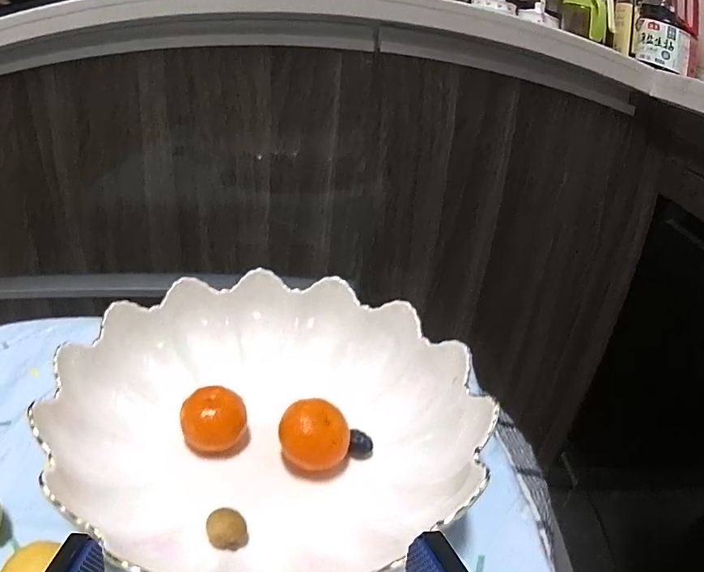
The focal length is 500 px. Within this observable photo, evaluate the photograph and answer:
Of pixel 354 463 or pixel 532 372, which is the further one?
pixel 532 372

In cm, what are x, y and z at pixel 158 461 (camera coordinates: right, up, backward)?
(-12.7, -11.4, -29.8)

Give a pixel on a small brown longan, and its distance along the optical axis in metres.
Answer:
[227, 528], 0.241 metres

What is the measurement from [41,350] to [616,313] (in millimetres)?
748

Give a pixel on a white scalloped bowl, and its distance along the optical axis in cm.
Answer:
(118,366), 33.2 cm

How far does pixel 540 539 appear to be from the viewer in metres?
0.273

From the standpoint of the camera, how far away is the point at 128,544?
21.9 cm

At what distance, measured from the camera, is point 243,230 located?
2.089ft

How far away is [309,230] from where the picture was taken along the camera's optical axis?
64.6cm

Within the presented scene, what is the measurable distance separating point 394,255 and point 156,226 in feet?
1.032

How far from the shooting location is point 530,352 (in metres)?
0.759

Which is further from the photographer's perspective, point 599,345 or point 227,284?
point 599,345

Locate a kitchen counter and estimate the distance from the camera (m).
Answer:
(248, 10), 0.492 m

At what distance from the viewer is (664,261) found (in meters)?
0.581

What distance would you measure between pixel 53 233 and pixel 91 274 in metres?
0.083

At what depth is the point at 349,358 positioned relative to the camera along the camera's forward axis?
39.4cm

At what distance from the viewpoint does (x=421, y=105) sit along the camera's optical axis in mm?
581

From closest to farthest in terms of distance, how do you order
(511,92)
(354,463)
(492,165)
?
(354,463), (511,92), (492,165)

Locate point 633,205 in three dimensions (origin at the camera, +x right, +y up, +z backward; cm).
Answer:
(41.3, 14.0, -64.8)

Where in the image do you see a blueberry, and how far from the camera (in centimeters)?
[361,443], 32.1 centimeters

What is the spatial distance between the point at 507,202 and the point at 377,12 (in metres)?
0.291
